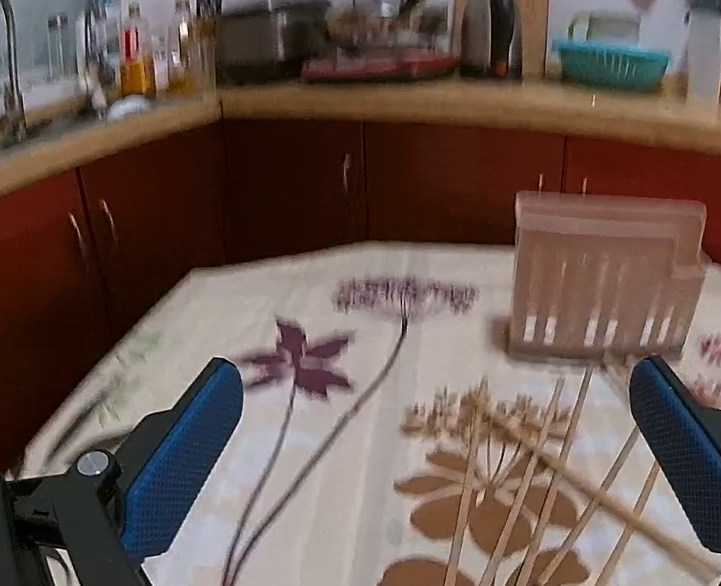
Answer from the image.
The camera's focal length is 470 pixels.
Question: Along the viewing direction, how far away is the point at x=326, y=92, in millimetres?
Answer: approximately 827mm

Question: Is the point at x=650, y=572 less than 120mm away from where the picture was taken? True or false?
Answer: false

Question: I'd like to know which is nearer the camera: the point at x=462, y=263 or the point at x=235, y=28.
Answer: the point at x=462, y=263

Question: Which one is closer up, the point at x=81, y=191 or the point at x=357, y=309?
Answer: the point at x=357, y=309

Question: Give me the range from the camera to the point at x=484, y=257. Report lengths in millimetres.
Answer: approximately 638mm

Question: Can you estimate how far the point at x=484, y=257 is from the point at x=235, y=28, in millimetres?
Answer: approximately 844mm

